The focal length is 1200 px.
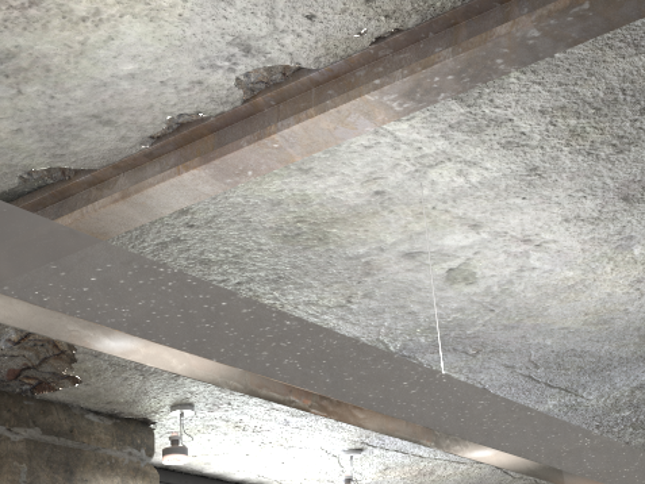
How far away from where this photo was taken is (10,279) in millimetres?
1351

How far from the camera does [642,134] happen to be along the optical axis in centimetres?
221

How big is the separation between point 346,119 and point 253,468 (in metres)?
2.66

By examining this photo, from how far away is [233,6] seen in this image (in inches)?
69.5

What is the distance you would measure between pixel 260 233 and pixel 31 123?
0.61 metres

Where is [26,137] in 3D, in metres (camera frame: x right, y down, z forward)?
(-0.50, -0.18, 2.07)

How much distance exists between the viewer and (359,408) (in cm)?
186

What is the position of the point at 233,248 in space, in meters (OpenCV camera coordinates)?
(-0.19, 0.01, 2.55)

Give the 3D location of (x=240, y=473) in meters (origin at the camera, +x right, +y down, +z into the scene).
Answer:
(-0.30, 0.85, 4.40)

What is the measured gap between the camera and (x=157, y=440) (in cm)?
389

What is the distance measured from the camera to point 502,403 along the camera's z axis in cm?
226

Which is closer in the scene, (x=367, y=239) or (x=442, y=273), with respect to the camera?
(x=367, y=239)

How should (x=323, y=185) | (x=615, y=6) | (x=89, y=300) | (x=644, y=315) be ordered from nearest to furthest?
(x=89, y=300) < (x=615, y=6) < (x=323, y=185) < (x=644, y=315)

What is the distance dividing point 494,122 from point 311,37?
0.44 metres

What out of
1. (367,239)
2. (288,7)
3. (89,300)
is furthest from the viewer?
(367,239)

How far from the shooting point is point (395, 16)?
5.96ft

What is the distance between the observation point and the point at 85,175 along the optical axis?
2208 millimetres

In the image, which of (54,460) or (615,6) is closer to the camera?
(615,6)

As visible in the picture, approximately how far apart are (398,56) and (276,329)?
18.8 inches

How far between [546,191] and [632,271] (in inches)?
21.8

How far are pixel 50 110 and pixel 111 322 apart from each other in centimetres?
65

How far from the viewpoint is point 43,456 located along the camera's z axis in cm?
333

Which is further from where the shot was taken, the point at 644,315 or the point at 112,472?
the point at 112,472
